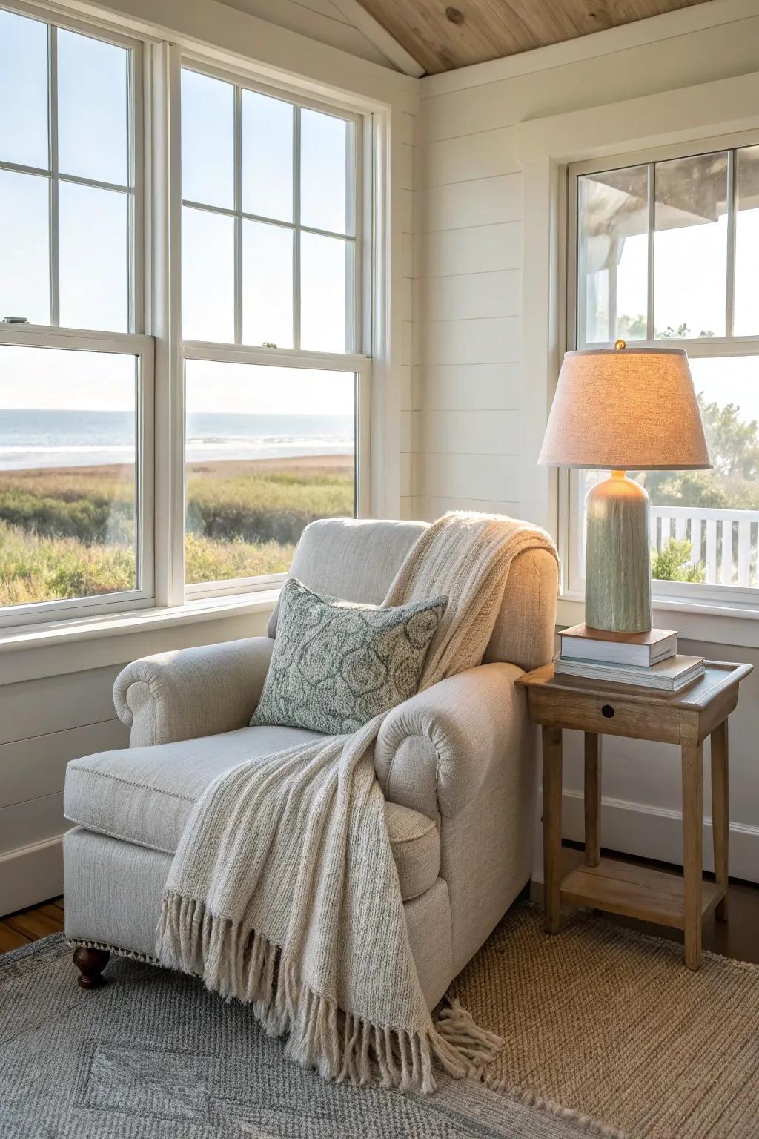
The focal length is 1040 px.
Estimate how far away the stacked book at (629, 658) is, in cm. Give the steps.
Edge pixels: (560, 645), (704, 666)
Physical size ≈ 34.6 cm
Apparent size = √((704 − 560)² + (666 − 645)²) = 146 px
Depth = focal length × physical size / apparent size = 1040 × 34.6 / 146 = 246.5 cm
